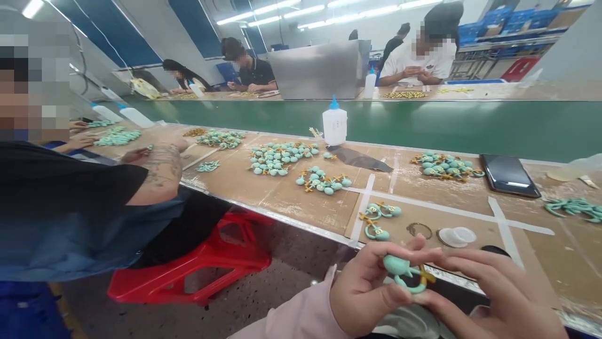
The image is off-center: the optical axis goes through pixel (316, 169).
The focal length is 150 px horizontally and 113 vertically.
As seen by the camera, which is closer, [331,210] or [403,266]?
[403,266]

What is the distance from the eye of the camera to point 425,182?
15.31 inches

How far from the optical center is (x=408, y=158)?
18.36 inches

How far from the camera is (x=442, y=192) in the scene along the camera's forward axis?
357 millimetres

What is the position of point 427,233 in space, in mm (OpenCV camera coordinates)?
(215, 164, 288)

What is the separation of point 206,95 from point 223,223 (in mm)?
2017

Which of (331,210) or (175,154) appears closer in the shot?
(331,210)

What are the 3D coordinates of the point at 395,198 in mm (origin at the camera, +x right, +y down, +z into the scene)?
(186, 91, 352)

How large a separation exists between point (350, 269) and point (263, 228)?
1.04 metres

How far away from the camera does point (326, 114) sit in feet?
1.56

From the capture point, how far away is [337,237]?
303mm

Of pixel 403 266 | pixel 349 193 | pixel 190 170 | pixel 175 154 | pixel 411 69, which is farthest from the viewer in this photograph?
pixel 411 69

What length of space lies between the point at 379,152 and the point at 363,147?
60 mm

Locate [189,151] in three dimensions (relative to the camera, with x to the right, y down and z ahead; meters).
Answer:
(-0.586, -0.110, 0.686)

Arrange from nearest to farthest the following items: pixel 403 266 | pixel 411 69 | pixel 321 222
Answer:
pixel 403 266 < pixel 321 222 < pixel 411 69

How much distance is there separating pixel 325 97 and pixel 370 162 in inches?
35.12

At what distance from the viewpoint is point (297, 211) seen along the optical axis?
36.1 centimetres

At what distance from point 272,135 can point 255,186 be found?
37.1 cm

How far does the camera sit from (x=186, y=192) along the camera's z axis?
1.615 feet

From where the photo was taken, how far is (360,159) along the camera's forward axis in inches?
18.91

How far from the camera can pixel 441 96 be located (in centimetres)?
85.8

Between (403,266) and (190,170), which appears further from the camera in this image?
(190,170)

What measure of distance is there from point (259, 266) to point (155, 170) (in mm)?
883
